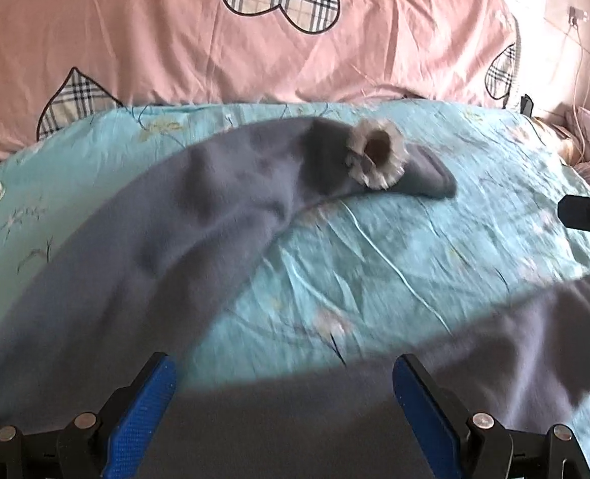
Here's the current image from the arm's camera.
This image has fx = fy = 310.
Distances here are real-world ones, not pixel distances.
distance point column 354, row 31 to point column 526, row 204 - 15.9 in.
larger camera distance point column 177, row 345 or point column 452, row 42 - Point column 452, row 42.
camera-to-point column 526, row 204 distance - 13.5 in.
depth to point column 469, row 312 - 9.1 in.
sensor-to-point column 354, row 31 distance - 18.4 in.
